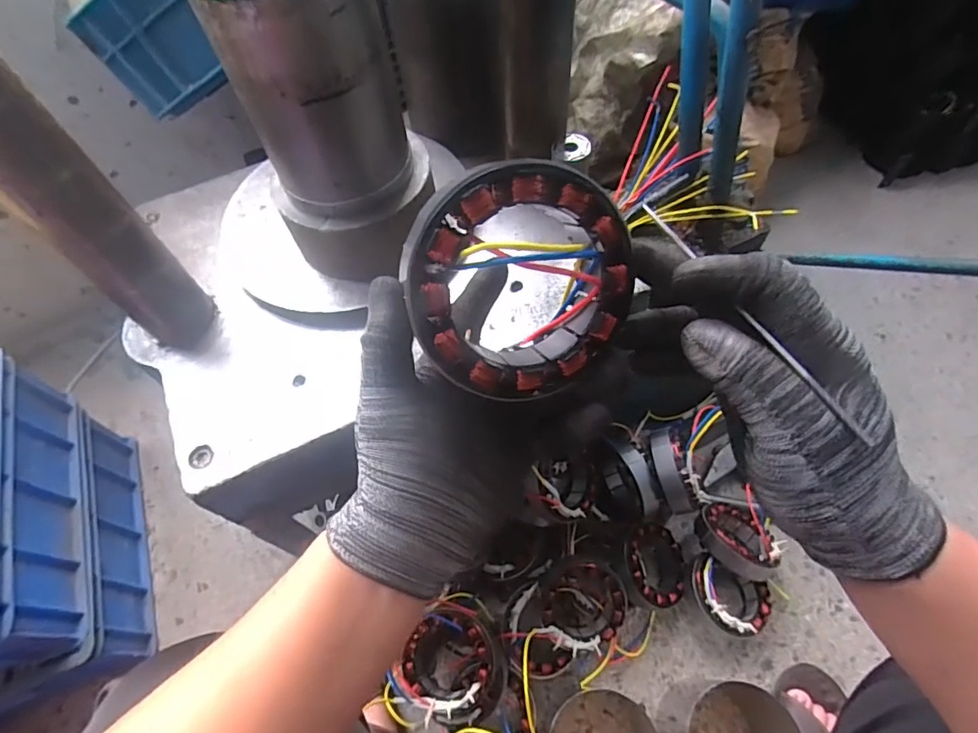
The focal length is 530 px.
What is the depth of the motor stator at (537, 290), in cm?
26.7
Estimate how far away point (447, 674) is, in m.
0.627
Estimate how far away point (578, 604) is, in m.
0.679
